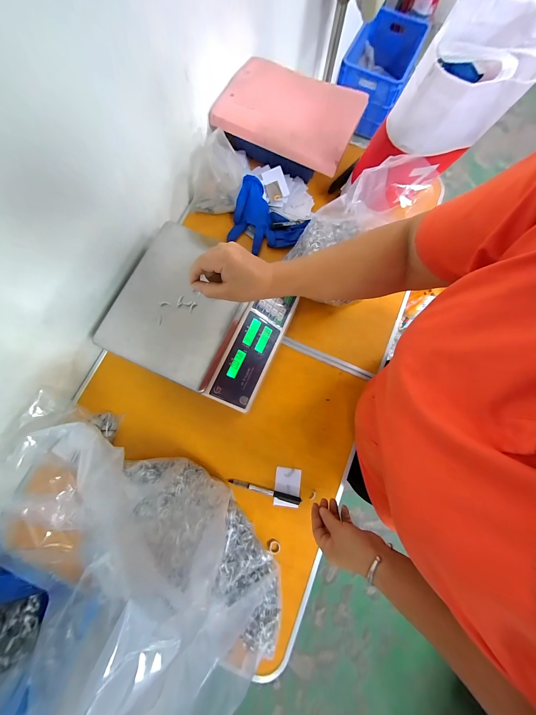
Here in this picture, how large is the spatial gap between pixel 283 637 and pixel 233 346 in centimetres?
54.0

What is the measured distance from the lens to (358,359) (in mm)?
553

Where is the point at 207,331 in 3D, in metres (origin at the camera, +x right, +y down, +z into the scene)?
(-0.116, -0.049, 0.452)

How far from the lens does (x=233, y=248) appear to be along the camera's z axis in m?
0.291

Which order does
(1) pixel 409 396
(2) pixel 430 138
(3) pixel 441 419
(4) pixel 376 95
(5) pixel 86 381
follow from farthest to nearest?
1. (4) pixel 376 95
2. (5) pixel 86 381
3. (2) pixel 430 138
4. (1) pixel 409 396
5. (3) pixel 441 419

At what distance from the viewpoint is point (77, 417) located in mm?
455

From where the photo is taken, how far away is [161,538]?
15.24 inches

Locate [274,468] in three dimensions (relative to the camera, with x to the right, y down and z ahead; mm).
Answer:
(13, 235, 504)

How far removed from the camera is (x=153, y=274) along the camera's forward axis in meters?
0.467

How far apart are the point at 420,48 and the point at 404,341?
1.821 metres

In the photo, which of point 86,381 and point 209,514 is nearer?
point 209,514

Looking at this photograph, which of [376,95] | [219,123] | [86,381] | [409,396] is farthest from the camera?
[376,95]

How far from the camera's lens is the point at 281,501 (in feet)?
1.612

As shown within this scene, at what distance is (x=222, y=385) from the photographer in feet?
1.534

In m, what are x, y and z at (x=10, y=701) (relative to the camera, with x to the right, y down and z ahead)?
(-0.441, 0.589, 0.407)

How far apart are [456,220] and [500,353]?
0.133m

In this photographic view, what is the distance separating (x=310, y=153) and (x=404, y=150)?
0.688 feet

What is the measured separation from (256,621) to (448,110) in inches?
34.40

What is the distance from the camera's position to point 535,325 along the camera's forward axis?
143 millimetres

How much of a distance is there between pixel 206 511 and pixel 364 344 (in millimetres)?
479

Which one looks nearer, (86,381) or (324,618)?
(86,381)

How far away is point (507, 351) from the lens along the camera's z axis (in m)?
0.155
